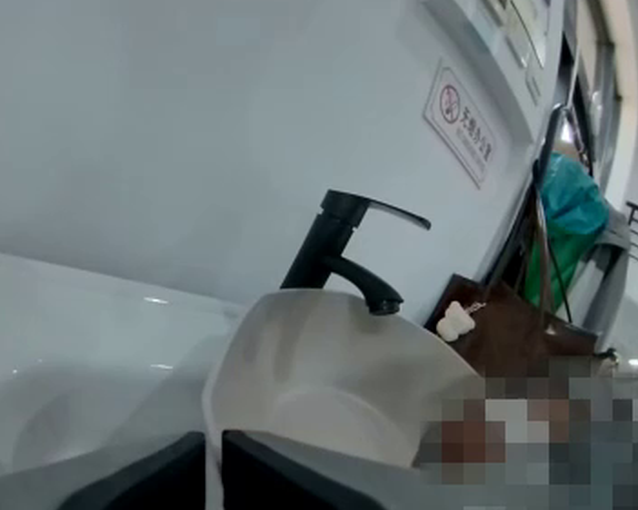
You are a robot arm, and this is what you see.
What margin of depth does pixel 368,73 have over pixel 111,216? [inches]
5.3 in
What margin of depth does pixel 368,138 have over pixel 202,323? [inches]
5.5 in
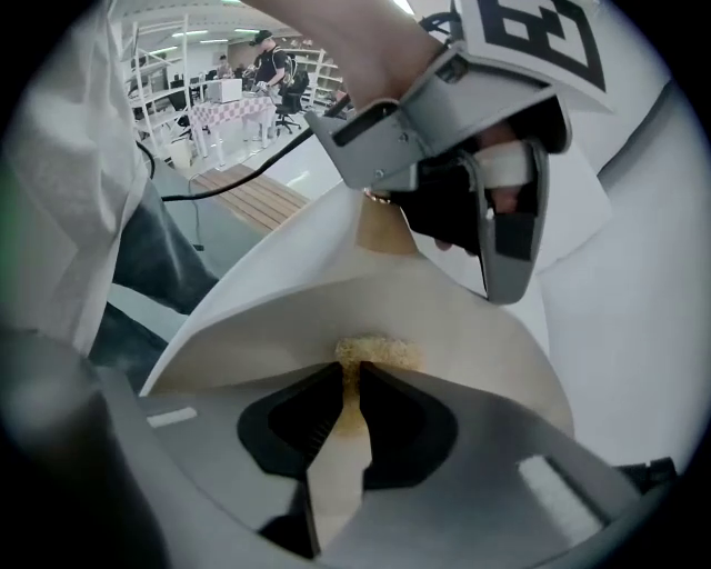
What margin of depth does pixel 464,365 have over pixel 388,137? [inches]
1.8 in
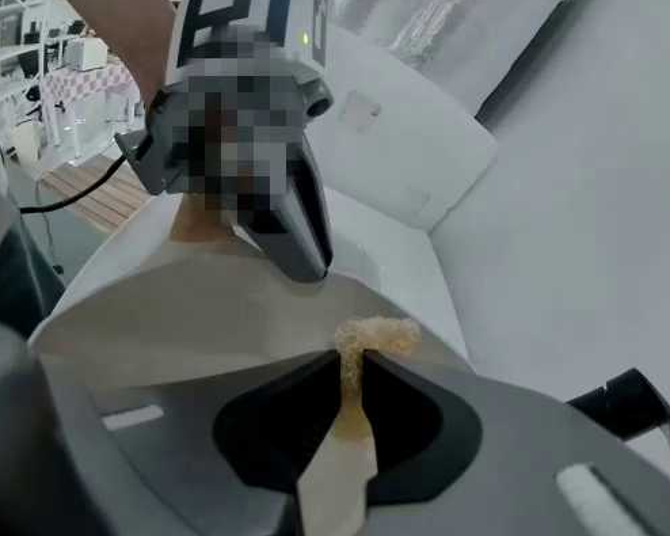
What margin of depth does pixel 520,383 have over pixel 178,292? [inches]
1.6 in
